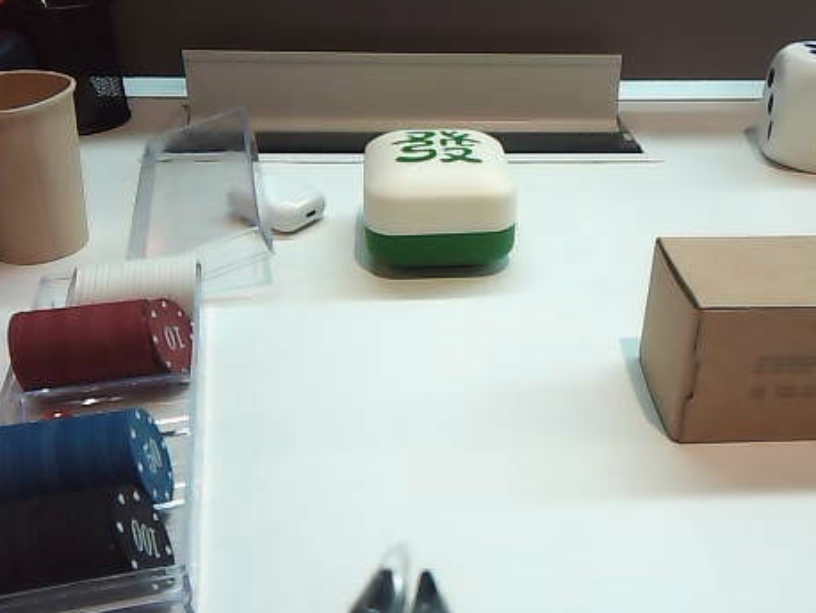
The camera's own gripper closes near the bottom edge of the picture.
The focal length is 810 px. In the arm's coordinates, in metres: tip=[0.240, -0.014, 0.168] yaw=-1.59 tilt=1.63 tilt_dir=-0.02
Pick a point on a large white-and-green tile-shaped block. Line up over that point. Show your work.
Large white-and-green tile-shaped block: at (439, 198)
Where the gripper would land: below the picture
Offset right in the picture ~ -0.016 m
Offset up in the picture ~ 0.341 m
Picture right, in the arm's axes = (cos(yaw), sin(yaw)) = (cos(-1.59), sin(-1.59)) = (-0.019, -1.000)
Picture up, in the arm's axes = (-sin(yaw), cos(yaw)) = (1.000, -0.019)
Move = offset right * picture right + offset up * picture up = -0.016 * (-0.019, -1.000) + 0.341 * (1.000, -0.019) = (0.341, 0.010) m
Target = tip + move = (0.240, -0.014) + (0.341, 0.010) = (0.581, -0.004) m
Length of the move = sqrt(0.341**2 + 0.010**2) = 0.341 m
Already lined up (within 0.02 m)? 0.341 >= 0.02, so no
